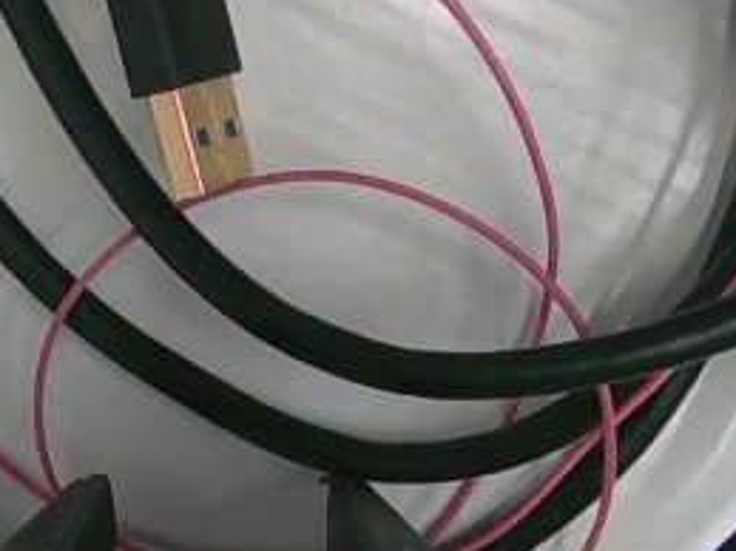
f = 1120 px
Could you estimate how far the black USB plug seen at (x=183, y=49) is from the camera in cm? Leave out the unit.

13.0

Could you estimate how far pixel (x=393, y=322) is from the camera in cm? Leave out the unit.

15.0

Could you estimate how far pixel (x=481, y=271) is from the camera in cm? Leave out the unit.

14.9

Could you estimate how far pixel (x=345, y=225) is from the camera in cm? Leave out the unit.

14.8

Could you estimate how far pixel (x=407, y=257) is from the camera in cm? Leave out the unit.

14.9

